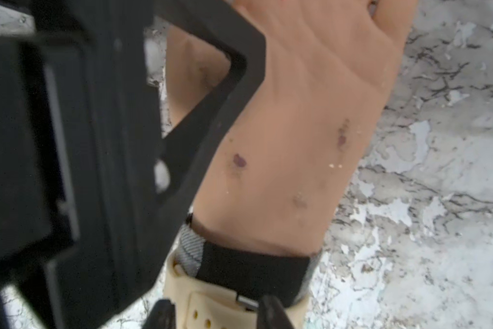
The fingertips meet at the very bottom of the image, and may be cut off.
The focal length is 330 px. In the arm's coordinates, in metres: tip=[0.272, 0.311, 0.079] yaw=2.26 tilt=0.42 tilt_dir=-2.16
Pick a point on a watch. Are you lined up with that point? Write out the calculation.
Watch: pixel (213, 326)
Going straight down, the gripper lands at: (226, 230)
Offset right in the picture ≈ 0.000 m
Offset up in the picture ≈ -0.009 m
Picture right, in the arm's axes = (cos(yaw), sin(yaw)) = (cos(2.26), sin(2.26)) = (-0.636, 0.772)
Picture up, in the arm's axes = (-sin(yaw), cos(yaw)) = (-0.772, -0.636)
Move = offset right * picture right + offset up * picture up = 0.000 * (-0.636, 0.772) + (-0.009) * (-0.772, -0.636) = (0.007, 0.006) m
Goal = tip + move = (0.272, 0.311) + (0.007, 0.006) = (0.279, 0.317) m
Distance to move = sqrt(0.007^2 + 0.006^2) = 0.009 m
Lined up (within 0.02 m)? 0.009 < 0.02, so yes
